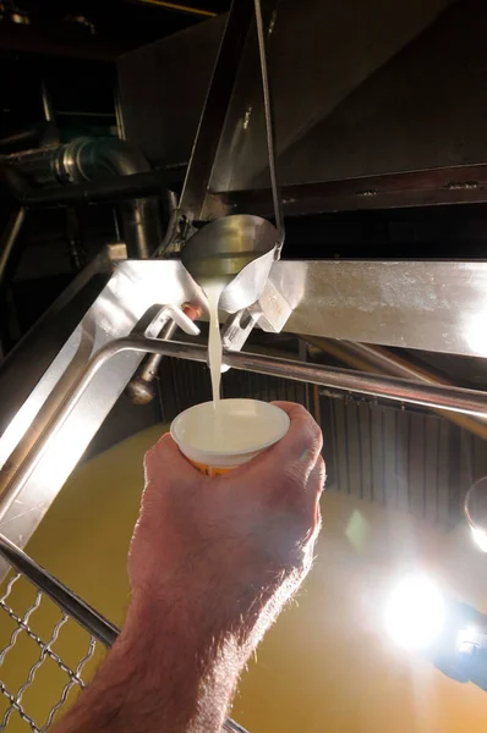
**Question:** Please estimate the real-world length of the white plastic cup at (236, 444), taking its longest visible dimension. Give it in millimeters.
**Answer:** It's about 86 millimeters long.

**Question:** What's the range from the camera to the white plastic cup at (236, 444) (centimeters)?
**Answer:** 49.0 centimeters or so.

